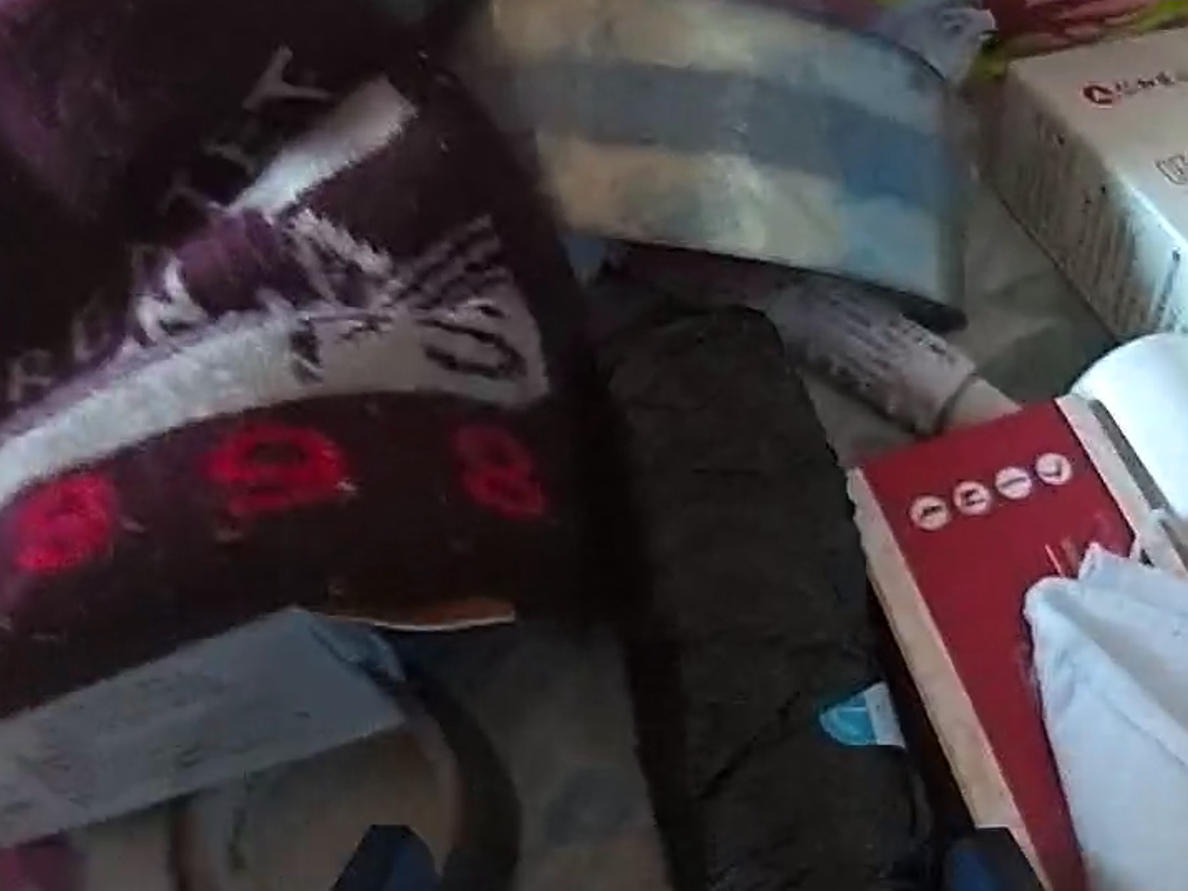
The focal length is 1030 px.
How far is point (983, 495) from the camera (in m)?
0.144
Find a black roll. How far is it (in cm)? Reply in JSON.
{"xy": [792, 774], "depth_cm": 12.5}
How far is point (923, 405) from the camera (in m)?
0.169
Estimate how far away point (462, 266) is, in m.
0.145
